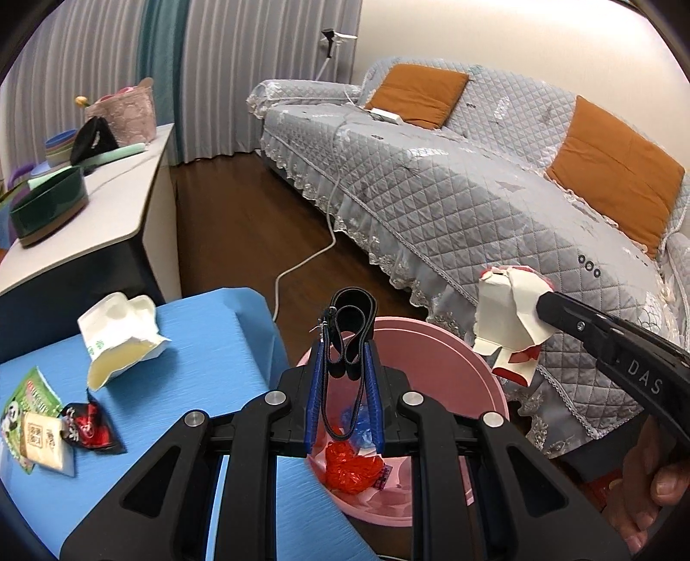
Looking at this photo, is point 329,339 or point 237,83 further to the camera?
point 237,83

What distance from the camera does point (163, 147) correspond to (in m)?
0.473

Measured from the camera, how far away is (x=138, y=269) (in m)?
0.213

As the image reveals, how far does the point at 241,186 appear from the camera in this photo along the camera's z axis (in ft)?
4.280

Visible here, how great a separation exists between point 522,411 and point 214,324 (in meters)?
0.607

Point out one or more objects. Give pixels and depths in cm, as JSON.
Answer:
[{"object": "black strap", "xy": [352, 315], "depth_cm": 12.9}]

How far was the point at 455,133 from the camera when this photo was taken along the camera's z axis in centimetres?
98.2

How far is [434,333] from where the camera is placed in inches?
12.85

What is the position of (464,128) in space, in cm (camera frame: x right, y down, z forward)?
(54.8, -70.3, 99.0)

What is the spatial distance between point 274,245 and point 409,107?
90.3 centimetres

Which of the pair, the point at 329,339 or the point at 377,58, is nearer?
the point at 329,339

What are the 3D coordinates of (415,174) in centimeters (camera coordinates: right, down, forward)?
(15.6, -23.6, 54.3)

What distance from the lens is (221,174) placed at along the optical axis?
1453 mm

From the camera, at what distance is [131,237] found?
0.194 metres

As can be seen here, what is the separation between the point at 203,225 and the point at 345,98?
1.191 meters

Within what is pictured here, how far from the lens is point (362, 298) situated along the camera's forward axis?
0.135 metres

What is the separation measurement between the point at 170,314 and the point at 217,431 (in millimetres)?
237

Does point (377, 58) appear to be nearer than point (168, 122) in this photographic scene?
No
